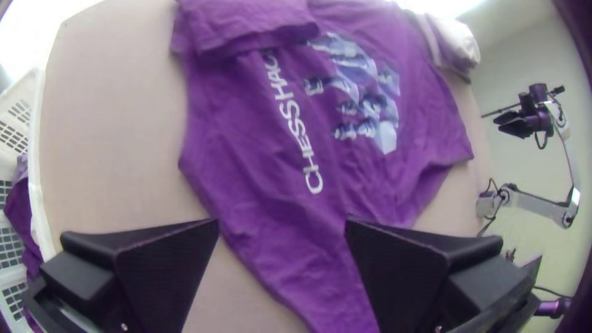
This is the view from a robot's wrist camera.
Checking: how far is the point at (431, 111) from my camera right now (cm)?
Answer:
About 38.4 cm
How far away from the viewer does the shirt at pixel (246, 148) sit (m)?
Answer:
About 0.241 m
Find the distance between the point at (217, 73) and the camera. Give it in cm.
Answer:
About 24.3 cm
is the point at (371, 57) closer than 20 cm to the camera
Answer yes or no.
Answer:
No
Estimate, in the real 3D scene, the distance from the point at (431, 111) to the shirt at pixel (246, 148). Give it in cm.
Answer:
About 42.2 cm
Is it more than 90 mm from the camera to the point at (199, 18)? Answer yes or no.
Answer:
Yes
